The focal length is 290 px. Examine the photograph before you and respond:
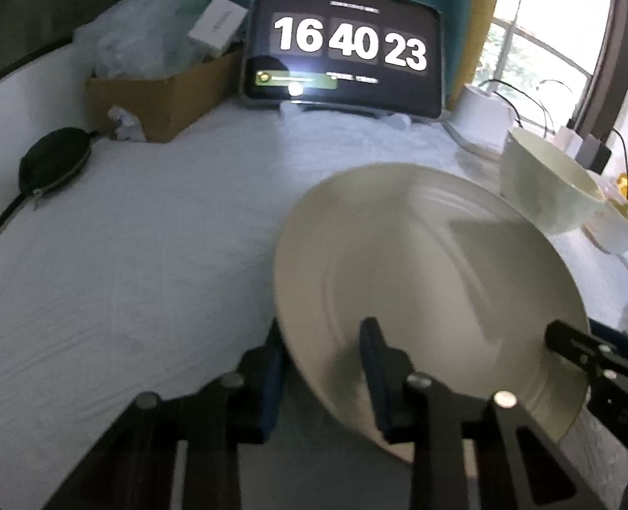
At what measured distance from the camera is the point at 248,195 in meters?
0.19

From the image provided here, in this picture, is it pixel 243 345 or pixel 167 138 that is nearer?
pixel 243 345

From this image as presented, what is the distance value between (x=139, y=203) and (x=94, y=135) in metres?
0.18

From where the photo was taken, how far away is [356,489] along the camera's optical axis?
83 millimetres

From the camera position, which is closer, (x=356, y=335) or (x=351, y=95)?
(x=356, y=335)

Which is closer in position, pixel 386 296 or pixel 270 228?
pixel 386 296

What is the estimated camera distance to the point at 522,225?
0.552ft

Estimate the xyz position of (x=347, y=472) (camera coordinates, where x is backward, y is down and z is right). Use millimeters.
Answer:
(-88, 85, 12)

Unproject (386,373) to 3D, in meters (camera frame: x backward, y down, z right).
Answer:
(-0.082, 0.037, 0.022)

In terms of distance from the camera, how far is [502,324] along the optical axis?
138 mm

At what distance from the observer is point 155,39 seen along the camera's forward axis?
0.545ft

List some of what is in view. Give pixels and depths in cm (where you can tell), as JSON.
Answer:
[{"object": "cardboard box", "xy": [156, 98], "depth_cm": 19.4}, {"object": "black pouch", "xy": [55, 159]}, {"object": "large cream plate", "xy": [428, 271], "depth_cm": 15.8}]

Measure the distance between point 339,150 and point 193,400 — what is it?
22.8 centimetres

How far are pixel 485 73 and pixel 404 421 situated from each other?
2138 millimetres

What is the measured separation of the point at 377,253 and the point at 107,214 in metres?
0.18

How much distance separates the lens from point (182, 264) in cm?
14.6

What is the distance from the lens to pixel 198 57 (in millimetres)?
204

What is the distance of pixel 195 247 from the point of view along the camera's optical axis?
0.508 ft
